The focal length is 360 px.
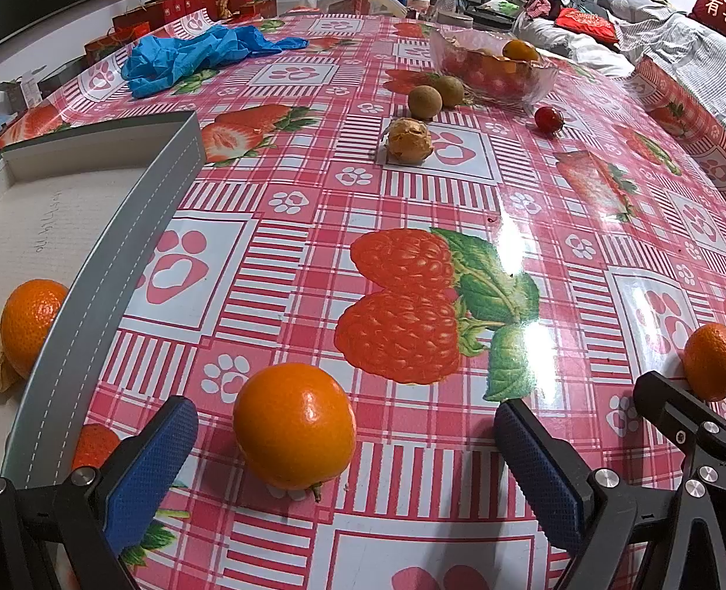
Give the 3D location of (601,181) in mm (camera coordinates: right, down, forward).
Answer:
(179, -84, 217)

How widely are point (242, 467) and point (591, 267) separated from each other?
0.18 metres

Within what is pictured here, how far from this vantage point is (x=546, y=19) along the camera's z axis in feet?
5.32

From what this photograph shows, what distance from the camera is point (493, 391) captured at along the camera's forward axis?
0.12 m

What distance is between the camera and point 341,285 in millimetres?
147

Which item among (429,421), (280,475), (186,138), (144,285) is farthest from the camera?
(186,138)

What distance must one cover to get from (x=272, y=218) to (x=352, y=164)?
63 mm

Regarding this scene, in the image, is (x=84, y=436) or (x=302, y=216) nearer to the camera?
(x=84, y=436)

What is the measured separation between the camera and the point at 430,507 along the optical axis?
98mm

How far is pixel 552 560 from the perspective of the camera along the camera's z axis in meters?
0.08

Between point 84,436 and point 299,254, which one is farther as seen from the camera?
point 299,254

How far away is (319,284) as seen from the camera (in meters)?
0.15

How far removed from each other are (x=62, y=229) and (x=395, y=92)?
10.71 inches

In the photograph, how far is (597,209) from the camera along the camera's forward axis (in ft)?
0.64

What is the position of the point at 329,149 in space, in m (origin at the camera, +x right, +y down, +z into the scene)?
(-0.020, -0.089, 0.209)

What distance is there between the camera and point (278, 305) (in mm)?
139

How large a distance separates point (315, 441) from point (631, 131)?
458 mm

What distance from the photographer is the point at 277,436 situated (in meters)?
0.08

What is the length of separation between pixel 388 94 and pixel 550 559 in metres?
0.32

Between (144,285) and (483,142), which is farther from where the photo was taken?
(483,142)

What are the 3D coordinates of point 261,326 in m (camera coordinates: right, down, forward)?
(-0.039, 0.012, 0.133)

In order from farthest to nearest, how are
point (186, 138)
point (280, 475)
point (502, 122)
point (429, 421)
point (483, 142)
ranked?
point (502, 122) > point (483, 142) > point (186, 138) > point (429, 421) > point (280, 475)

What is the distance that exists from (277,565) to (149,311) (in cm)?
11.1
